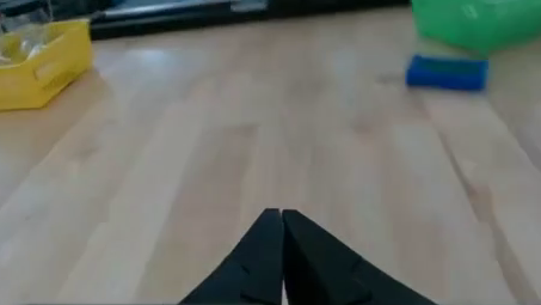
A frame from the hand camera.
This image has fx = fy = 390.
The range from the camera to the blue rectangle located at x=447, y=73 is 33.8 centimetres.
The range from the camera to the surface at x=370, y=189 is 25.3 centimetres.
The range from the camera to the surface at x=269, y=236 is 8.6 centimetres.
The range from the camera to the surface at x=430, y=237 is 21.7 centimetres.
